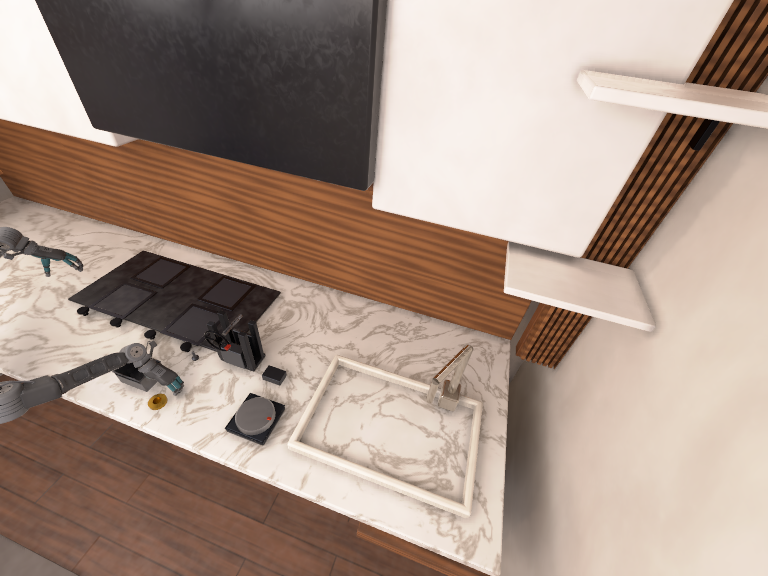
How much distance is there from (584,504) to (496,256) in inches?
38.28

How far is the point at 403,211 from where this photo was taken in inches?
51.32

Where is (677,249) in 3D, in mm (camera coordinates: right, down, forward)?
(887, -116, 1018)

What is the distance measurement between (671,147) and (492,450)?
121.6cm

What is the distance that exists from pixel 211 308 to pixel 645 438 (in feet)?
6.135

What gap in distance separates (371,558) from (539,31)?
233.8 centimetres

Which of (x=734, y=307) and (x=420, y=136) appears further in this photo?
(x=420, y=136)

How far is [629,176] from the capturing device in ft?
3.565

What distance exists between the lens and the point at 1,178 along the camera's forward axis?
250.3 centimetres

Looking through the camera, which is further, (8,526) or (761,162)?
(8,526)

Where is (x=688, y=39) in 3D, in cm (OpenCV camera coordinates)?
(71.6, -58.5, 79.2)

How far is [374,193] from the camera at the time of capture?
129.6cm

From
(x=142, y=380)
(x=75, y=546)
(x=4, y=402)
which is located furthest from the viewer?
(x=75, y=546)

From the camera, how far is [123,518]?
5.982 feet

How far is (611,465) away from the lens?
1.042 m

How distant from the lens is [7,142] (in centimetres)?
209.4

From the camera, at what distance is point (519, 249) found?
4.138 ft

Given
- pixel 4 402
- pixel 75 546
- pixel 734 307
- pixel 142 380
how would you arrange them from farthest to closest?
pixel 75 546
pixel 142 380
pixel 4 402
pixel 734 307

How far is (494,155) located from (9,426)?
3.180 m

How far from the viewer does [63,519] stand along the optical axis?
1.797 meters

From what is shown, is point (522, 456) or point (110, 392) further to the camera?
point (522, 456)

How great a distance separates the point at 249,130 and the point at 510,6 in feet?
2.935

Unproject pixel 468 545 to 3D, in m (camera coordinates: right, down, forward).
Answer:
(0.282, 0.861, 1.126)
